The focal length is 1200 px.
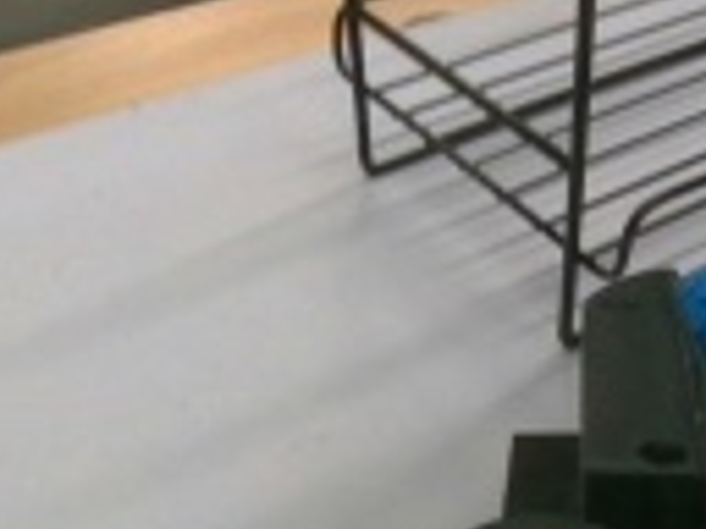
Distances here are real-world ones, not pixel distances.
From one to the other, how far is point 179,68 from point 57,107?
0.167 ft

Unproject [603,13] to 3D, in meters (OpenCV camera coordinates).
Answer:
(0.108, -0.108, 0.506)

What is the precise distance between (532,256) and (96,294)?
0.13 meters

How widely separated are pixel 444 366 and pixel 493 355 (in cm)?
1.5

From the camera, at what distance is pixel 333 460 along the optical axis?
1.036ft

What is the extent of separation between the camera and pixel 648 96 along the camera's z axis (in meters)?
0.45

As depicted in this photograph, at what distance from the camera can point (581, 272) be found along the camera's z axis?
37.2 centimetres

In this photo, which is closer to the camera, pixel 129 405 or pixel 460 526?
pixel 460 526

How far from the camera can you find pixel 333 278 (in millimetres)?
374

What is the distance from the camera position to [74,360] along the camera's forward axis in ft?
1.15

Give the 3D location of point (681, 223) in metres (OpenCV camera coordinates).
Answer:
(0.110, -0.014, 0.391)

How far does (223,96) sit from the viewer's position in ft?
1.50

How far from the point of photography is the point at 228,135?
437mm

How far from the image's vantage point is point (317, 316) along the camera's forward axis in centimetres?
36.0

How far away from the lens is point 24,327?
362 mm

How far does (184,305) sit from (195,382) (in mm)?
33

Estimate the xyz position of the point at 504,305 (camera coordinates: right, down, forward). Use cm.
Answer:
(4.6, 1.2, 36.1)

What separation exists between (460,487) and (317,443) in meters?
0.04

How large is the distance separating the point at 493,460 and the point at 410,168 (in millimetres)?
138
